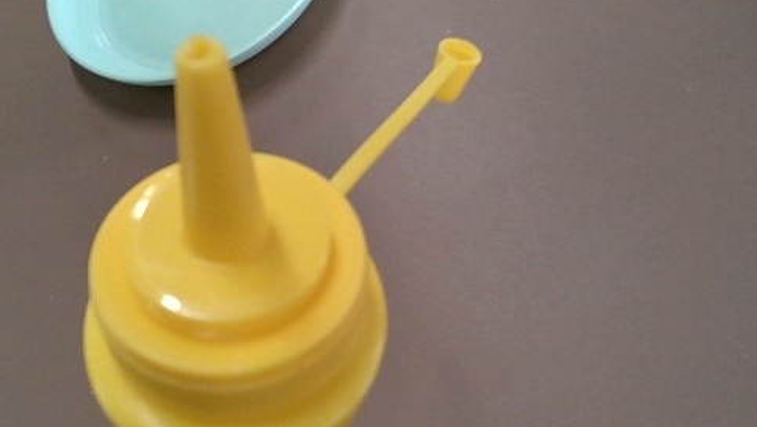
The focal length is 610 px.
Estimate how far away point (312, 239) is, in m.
0.079
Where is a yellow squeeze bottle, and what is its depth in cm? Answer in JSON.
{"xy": [235, 313], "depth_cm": 7.1}
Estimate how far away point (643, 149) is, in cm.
27.8
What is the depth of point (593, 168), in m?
0.281
